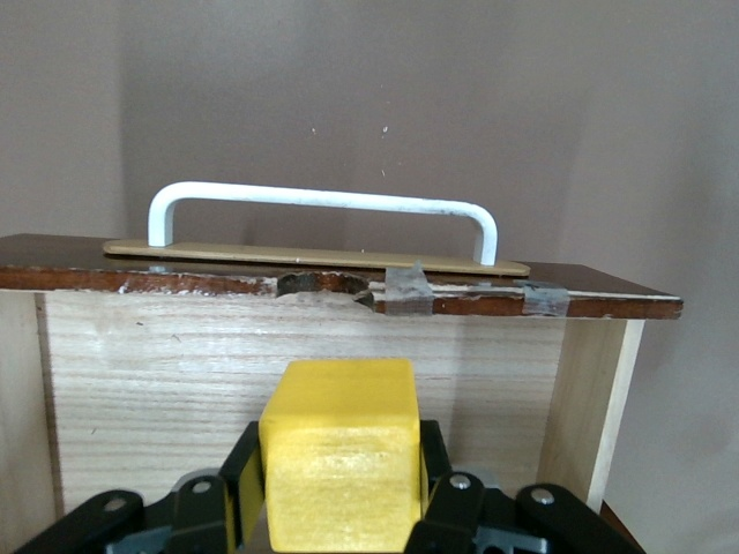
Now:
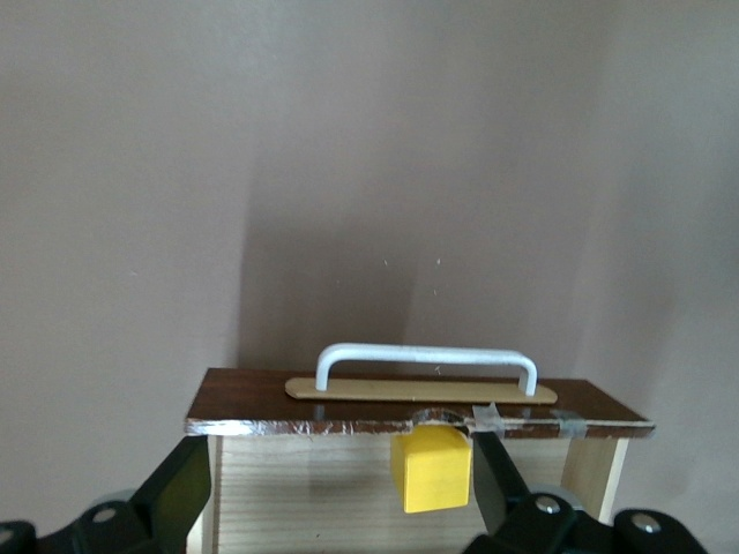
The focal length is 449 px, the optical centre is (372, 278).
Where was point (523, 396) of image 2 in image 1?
[476, 265]
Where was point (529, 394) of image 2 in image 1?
[486, 263]
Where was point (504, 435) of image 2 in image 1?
[432, 308]
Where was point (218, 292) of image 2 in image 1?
[94, 171]
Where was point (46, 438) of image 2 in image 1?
out of view
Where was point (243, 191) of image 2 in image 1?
[109, 26]
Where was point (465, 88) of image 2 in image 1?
out of view
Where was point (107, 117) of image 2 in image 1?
out of view
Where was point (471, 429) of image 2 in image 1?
[378, 297]
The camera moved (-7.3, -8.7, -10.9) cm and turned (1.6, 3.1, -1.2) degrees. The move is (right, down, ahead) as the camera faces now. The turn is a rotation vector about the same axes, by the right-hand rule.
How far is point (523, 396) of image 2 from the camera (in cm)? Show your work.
Match in image 1: (476, 265)
Lens distortion: small
Without the rotation = (476, 265) rotated by (-1.6, -3.1, 1.2) degrees = (451, 280)
Disparity in y = 280 - 396 = -116 px
Pixels from centre = 280 - 278 = 2 px
Depth = (focal length * move down - pixels from centre * move ahead) / disparity = (449 * (-8.7) - 2 * (-10.9)) / (-116) = (-3906.3 - (-21.8)) / (-116) = -3884.5 / (-116) = 33.5 cm
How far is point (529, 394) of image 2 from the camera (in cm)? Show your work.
Match in image 1: (486, 263)
Lens distortion: small
Without the rotation = (486, 263) rotated by (-1.6, -3.1, 1.2) degrees = (461, 278)
Disparity in y = 278 - 394 = -116 px
Pixels from centre = 278 - 278 = 0 px
Depth = (focal length * move down - pixels from centre * move ahead) / disparity = (449 * (-8.7) - 0 * (-10.9)) / (-116) = (-3906.3 - 0) / (-116) = -3906.3 / (-116) = 33.7 cm
